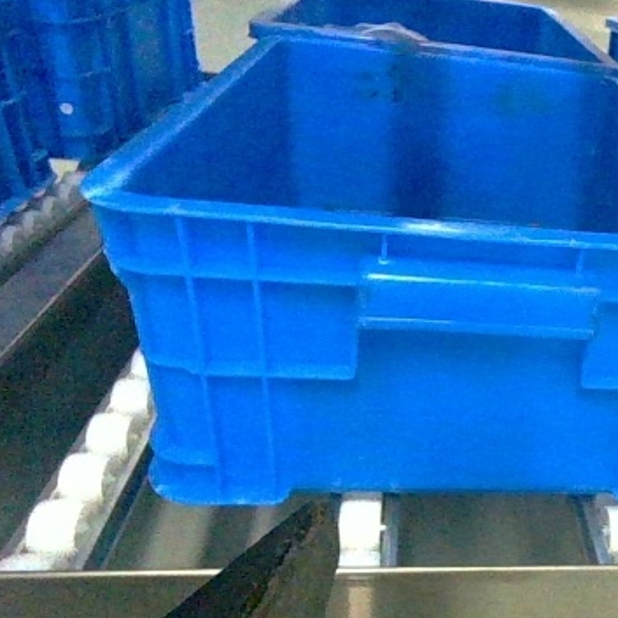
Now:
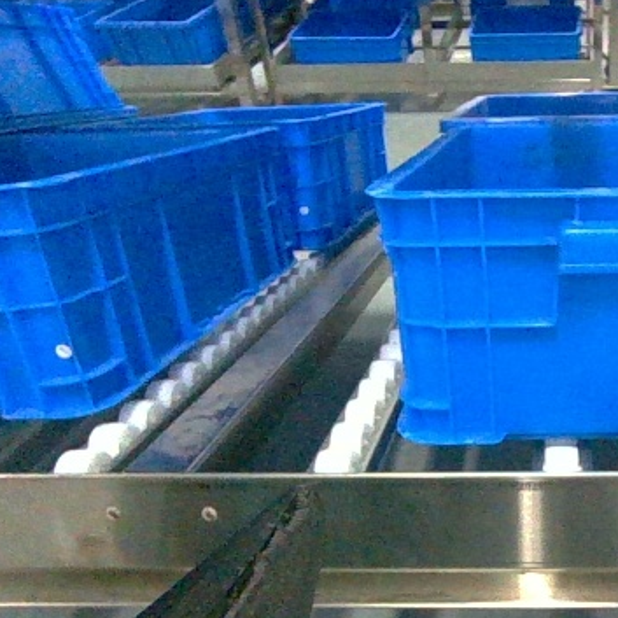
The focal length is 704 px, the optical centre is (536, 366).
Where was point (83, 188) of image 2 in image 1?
out of view
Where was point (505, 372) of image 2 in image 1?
[289, 424]
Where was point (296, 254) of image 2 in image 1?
[55, 166]
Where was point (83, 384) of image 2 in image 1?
out of view
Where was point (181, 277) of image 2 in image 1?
out of view
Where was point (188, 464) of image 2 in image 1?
out of view
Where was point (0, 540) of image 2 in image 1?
out of view
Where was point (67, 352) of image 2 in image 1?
out of view
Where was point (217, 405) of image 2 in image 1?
out of view
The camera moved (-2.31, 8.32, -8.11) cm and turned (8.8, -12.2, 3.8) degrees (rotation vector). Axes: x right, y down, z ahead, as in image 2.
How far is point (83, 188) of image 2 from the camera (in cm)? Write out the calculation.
Same point in image 1: out of view, so can't triangulate
Depth ≈ 47.0 cm
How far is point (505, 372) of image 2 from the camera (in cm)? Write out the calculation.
Same point in image 1: (289, 424)
Lens distortion: small
Corrected for the turn = (289, 424) rotated by (-8.8, 12.2, -3.8) degrees = (452, 541)
Shift in y = 541 − 372 = 169 px
Pixels from centre = 541 − 366 = 175 px
Depth = (focal length × move down − pixels from centre × move ahead) ÷ shift = (704 × 8.32 − 175 × (-8.11)) ÷ 169 = (5857.28 − (-1419.25)) ÷ 169 = 7276.53 ÷ 169 = 43.1 cm
